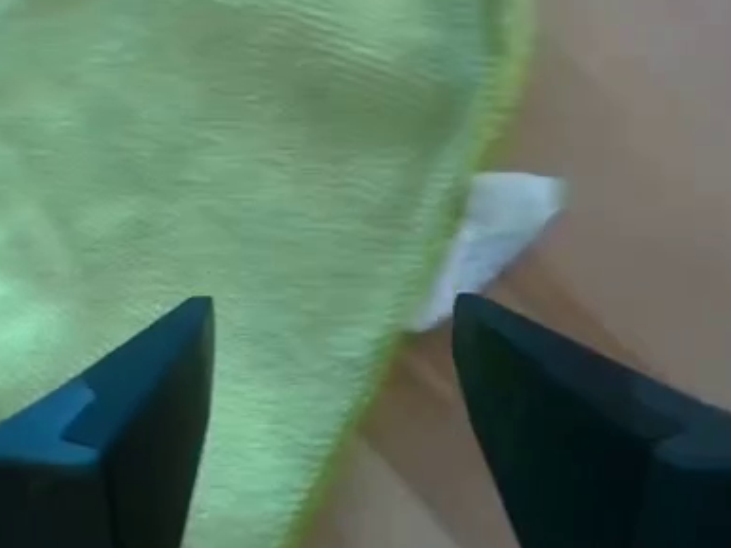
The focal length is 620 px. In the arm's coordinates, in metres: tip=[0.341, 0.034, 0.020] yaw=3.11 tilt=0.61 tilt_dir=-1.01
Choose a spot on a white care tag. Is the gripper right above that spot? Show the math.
White care tag: at (487, 243)
Spot straight below the gripper: (377, 319)
Gap right in the picture ≈ 0.024 m
Gap up in the picture ≈ 0.016 m
Picture right, in the arm's axes = (cos(yaw), sin(yaw)) = (cos(3.11), sin(3.11)) = (-1.000, 0.032)
Picture up, in the arm's axes = (-sin(yaw), cos(yaw)) = (-0.032, -1.000)
Move = gap right × picture right + gap up × picture up = 0.024 × (-1.000, 0.032) + 0.016 × (-0.032, -1.000) = (-0.025, -0.015) m
New position = tip + move = (0.341, 0.034) + (-0.025, -0.015) = (0.316, 0.019) m
Length of the move = √((-0.025)² + (-0.015)²) = 0.029 m
Lined up (within 0.02 m)? 0.029 ≥ 0.02, so no
